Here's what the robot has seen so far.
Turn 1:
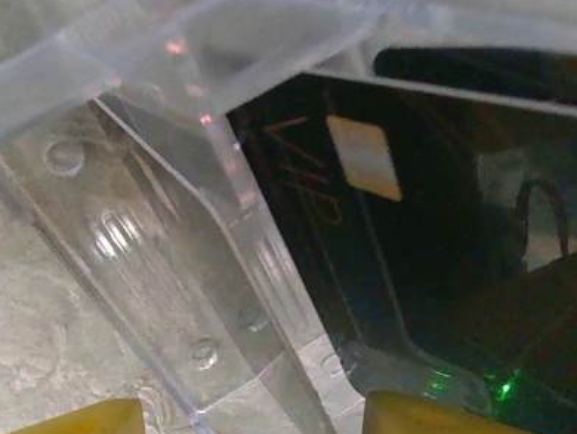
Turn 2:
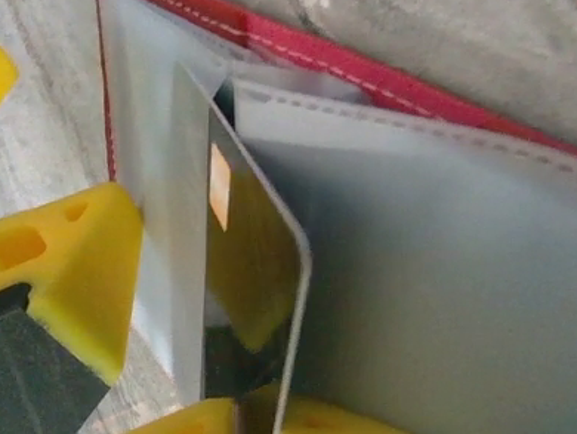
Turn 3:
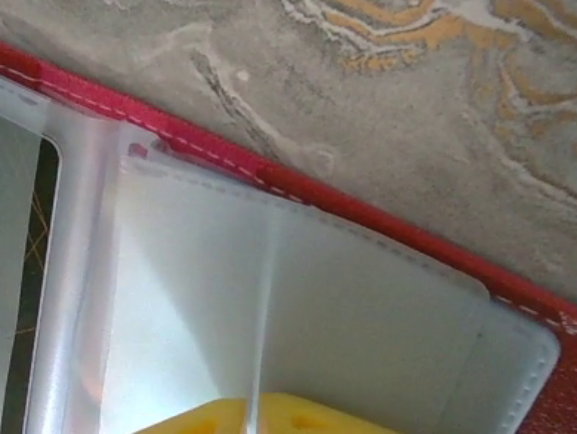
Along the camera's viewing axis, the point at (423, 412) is 85 mm out.
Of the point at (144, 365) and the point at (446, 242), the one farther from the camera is the point at (144, 365).
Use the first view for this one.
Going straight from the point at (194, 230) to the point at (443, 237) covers 64 mm.
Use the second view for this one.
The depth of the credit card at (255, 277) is 85 mm.
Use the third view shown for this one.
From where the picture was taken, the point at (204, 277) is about 92 mm away.
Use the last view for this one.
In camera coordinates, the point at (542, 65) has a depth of 68 mm.
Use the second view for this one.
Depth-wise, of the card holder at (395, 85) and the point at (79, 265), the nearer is the card holder at (395, 85).
